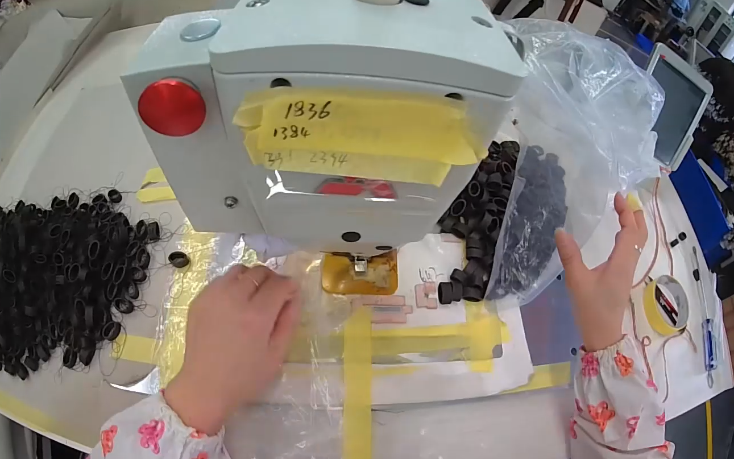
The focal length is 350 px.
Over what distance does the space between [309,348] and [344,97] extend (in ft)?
0.75

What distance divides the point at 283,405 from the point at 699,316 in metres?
0.63

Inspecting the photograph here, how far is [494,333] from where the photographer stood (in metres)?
0.32

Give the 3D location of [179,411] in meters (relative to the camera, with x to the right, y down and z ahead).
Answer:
(-0.131, 0.121, 0.191)

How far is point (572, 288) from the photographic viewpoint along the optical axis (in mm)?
258

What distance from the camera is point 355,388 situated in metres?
0.28

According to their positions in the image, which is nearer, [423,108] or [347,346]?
[423,108]

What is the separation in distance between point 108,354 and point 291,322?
20.7 centimetres

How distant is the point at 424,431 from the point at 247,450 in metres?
0.15

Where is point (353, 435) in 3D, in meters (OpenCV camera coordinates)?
(-0.013, 0.171, 0.256)

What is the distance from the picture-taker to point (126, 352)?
0.864 feet

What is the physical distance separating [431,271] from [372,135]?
0.24m

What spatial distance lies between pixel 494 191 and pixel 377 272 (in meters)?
0.16

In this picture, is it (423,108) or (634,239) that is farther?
(634,239)

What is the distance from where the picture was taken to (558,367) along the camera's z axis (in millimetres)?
309

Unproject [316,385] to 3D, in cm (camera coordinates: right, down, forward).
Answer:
(-4.4, 12.9, 26.9)

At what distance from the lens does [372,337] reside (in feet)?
0.99

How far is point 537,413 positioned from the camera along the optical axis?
0.921 ft

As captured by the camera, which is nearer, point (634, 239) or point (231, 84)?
point (231, 84)

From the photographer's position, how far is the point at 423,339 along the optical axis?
30.7 cm

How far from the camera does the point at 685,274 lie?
42.0 centimetres
